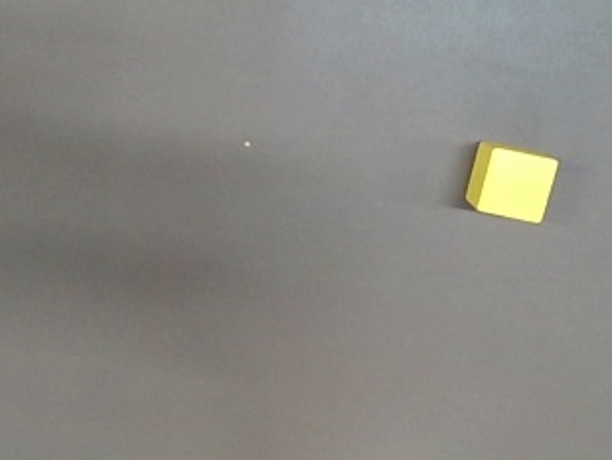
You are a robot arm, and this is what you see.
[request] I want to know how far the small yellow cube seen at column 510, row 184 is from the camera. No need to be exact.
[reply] 57 cm.
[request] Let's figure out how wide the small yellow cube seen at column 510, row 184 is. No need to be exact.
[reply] 6 cm.
